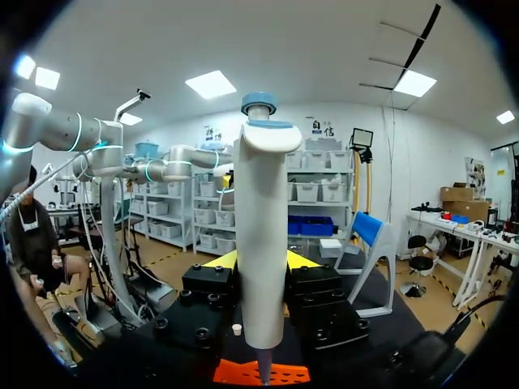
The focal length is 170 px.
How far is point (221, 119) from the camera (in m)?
3.060
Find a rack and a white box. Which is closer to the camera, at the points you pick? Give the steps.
Rack: pixel (177, 203), depth ≈ 328.5 cm
White box: pixel (306, 190), depth ≈ 203.9 cm
Depths: 203.9 < 328.5
Answer: white box
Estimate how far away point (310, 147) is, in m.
2.607
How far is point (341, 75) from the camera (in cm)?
175.9
